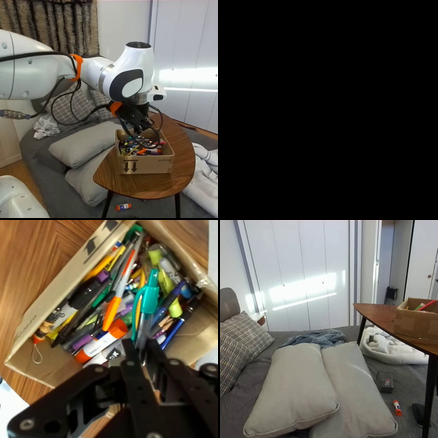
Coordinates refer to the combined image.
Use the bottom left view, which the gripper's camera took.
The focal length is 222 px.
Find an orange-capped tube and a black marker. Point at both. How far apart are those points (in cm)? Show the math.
Orange-capped tube: pixel (98, 345), depth ≈ 36.9 cm
Black marker: pixel (86, 292), depth ≈ 28.5 cm
Difference in the image plane ≈ 7.6 cm
Depth difference = 36.9 - 28.5 = 8.4 cm
Straight-line distance = √(difference in the image plane² + depth difference²) = √(7.6² + 8.4²) = 11.3 cm
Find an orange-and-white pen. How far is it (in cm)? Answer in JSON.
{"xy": [113, 310], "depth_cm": 32.2}
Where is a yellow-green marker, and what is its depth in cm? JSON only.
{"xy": [165, 282], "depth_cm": 27.5}
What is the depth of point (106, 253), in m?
0.214
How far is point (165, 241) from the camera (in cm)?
24.8
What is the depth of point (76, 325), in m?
0.349
